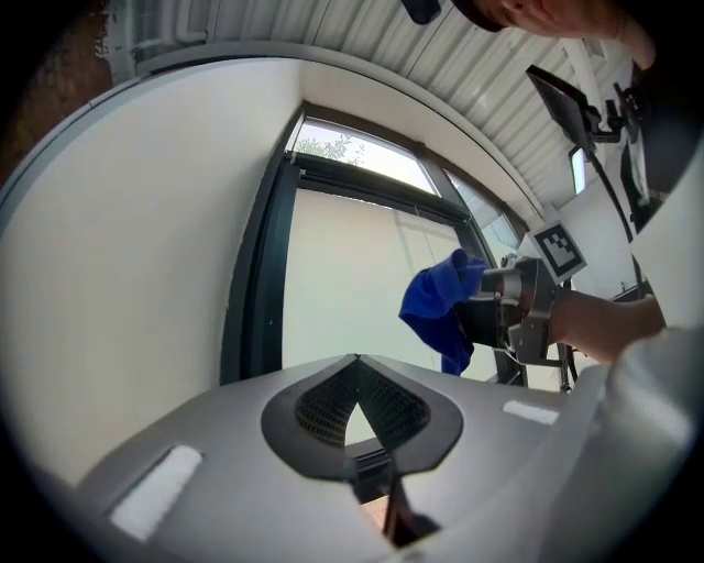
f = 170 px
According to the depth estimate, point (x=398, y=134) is 1045 millimetres from the camera.
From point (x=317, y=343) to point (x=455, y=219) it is 805 millimetres.
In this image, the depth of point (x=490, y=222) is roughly 1278 millimetres.
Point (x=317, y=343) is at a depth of 347 millimetres.
